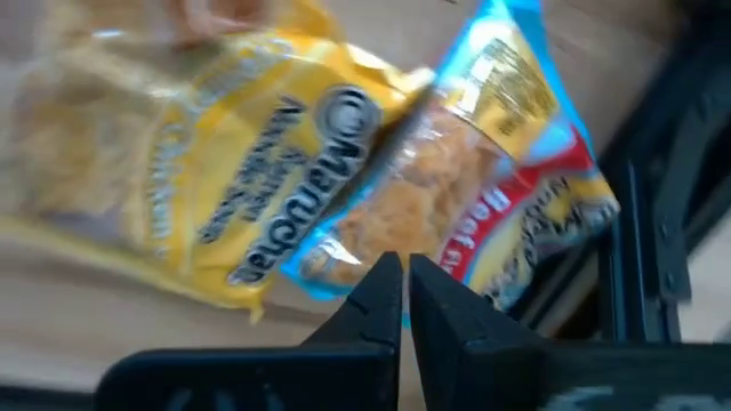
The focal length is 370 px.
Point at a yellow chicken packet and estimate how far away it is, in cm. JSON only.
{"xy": [191, 144], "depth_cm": 14.3}
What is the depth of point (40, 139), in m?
0.154
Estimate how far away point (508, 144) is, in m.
0.133
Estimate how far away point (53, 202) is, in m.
0.167
